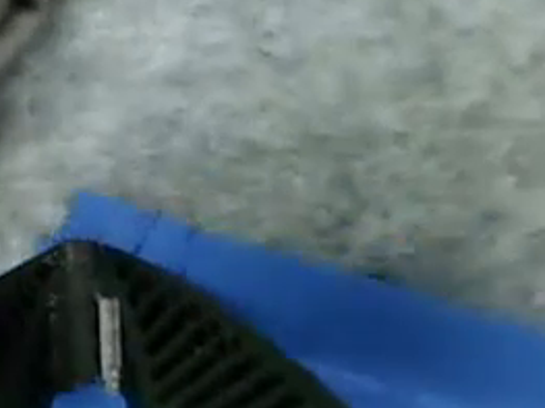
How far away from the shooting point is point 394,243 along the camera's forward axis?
0.12m

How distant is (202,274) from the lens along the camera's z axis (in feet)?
0.39

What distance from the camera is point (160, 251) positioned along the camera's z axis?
119mm

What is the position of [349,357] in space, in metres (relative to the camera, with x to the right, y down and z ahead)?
(0.009, 0.019, 0.123)

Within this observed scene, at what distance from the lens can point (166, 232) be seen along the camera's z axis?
118 millimetres

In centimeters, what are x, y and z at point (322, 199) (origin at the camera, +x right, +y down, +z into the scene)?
(0.6, -0.1, 11.9)

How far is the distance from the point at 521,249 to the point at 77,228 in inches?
2.17

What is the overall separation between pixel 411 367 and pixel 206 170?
0.04 meters

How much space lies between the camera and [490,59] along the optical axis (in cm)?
11.4

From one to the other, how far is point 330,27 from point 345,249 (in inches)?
1.11

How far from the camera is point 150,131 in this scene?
0.373 ft

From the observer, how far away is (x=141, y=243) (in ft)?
0.39

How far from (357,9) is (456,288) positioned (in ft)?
0.12

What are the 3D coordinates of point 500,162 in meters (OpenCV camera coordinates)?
(0.027, -0.005, 0.119)

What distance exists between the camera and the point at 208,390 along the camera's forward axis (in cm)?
9.9

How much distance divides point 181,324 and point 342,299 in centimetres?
2.3

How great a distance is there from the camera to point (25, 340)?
0.345 feet

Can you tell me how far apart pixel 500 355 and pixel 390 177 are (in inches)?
1.03
